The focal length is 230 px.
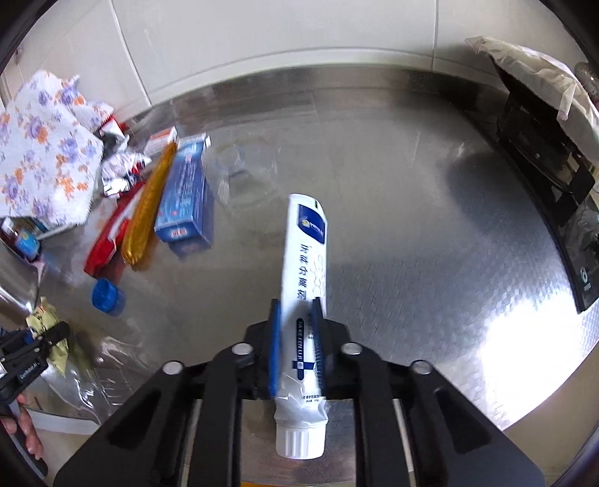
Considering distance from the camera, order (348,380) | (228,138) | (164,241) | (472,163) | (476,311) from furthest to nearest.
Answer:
1. (228,138)
2. (472,163)
3. (164,241)
4. (476,311)
5. (348,380)

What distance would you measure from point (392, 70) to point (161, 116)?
1.554 feet

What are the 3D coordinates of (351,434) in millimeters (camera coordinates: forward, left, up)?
(100, -31, -111)

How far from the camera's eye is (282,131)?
0.891 feet

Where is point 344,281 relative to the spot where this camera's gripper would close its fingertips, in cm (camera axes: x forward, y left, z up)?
(2.6, -3.0, 1.2)

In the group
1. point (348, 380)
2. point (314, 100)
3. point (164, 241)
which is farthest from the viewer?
point (314, 100)

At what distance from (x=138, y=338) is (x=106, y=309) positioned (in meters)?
0.055

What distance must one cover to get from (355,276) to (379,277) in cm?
1.7

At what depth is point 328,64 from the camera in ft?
1.033

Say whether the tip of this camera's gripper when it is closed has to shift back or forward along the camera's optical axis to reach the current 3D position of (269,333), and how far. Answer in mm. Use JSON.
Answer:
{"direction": "back", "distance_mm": 44}

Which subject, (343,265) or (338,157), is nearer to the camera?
(343,265)

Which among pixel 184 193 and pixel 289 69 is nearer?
pixel 184 193

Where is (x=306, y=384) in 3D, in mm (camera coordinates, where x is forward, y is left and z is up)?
(93, -4, -64)

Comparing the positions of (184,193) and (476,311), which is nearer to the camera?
(476,311)

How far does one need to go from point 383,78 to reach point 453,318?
0.419 meters

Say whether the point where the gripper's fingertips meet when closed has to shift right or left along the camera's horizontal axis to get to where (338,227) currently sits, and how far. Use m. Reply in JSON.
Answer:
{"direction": "right", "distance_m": 0.030}

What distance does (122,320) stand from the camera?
155 millimetres

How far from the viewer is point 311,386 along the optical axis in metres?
0.093

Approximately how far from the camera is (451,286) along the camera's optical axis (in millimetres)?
141

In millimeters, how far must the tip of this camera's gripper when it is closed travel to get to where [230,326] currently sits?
55

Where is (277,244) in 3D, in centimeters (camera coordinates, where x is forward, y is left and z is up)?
(17.8, 1.6, 0.2)

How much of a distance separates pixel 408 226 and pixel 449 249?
40mm

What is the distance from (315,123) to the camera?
27.5cm

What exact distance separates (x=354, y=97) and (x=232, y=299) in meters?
0.358

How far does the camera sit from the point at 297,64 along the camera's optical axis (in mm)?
318

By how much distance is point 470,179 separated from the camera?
0.196m

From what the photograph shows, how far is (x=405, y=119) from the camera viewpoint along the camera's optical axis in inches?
10.53
